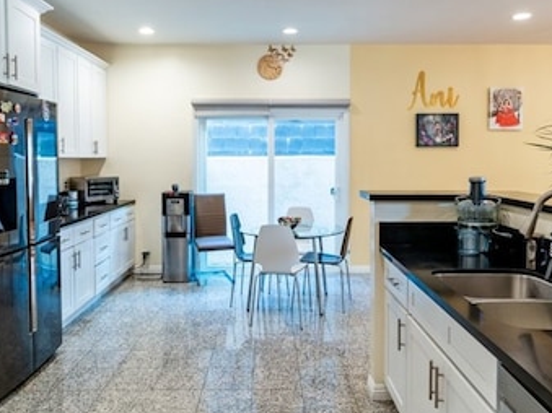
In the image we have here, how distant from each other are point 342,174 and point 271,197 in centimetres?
88

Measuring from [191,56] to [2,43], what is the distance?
114 inches

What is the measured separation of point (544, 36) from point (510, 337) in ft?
16.3

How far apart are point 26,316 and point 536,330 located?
2.71 metres

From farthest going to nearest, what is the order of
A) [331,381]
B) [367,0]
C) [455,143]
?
[455,143] → [367,0] → [331,381]

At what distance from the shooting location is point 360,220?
575cm

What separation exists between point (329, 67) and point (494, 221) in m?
3.59

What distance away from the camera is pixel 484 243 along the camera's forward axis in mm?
2450

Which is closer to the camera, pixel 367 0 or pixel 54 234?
pixel 54 234

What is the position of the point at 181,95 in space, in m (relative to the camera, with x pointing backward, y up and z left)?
(-5.57, 1.29, 1.09)

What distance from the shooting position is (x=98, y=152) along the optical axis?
5.28 meters

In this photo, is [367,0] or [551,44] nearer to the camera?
[367,0]

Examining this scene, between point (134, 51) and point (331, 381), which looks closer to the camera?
point (331, 381)

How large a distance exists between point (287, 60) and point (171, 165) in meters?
1.80

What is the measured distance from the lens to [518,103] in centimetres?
563

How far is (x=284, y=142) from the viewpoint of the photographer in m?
5.72

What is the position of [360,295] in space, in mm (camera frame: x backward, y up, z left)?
(-4945, -868, -840)

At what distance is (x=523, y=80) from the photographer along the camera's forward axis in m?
5.61

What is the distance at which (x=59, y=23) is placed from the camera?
472 cm

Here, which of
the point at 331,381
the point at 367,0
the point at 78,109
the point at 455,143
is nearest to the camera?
the point at 331,381

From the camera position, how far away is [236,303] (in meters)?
4.66

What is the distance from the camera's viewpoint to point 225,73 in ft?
18.2

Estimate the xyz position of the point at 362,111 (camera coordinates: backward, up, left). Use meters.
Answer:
(-5.61, 1.11, -1.00)
